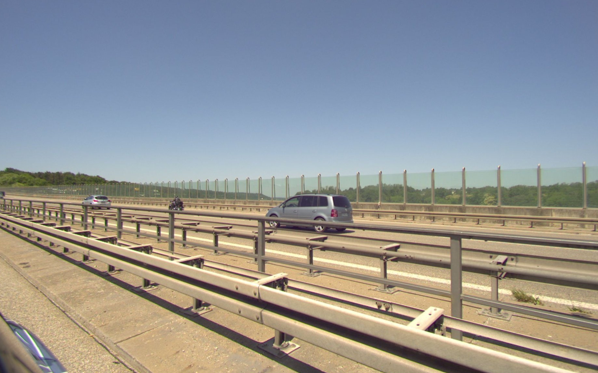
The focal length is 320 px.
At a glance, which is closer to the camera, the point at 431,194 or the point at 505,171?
the point at 505,171

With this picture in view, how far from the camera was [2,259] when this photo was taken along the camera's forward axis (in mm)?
6999

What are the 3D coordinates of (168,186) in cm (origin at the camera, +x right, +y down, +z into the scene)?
(-1939, -2, 4765)

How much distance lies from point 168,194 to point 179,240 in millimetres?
40227

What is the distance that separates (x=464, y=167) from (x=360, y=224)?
1316cm

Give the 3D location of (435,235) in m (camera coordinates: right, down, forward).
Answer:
(5.80, 2.03, 13.95)

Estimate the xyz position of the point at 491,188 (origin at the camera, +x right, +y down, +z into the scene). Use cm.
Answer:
(1210, 13, 2072)

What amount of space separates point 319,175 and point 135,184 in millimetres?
39902

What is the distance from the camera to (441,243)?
11.0 metres

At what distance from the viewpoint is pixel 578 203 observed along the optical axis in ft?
59.2

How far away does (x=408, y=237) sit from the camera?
42.8ft

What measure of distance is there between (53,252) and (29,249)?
1123 mm

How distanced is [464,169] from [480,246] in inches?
494

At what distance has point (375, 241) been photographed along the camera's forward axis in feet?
37.5

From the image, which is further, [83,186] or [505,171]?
[83,186]

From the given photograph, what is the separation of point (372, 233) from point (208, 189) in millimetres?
32512

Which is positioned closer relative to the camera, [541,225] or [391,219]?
[391,219]

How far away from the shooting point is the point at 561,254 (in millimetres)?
9384

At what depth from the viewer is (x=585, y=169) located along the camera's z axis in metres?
17.8

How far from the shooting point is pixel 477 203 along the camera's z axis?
833 inches

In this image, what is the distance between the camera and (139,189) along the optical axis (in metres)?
54.1

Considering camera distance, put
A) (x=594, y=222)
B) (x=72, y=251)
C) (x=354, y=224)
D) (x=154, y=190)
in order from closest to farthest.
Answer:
(x=72, y=251)
(x=354, y=224)
(x=594, y=222)
(x=154, y=190)

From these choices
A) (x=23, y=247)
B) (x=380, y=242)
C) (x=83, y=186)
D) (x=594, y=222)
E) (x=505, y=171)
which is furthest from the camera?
(x=83, y=186)
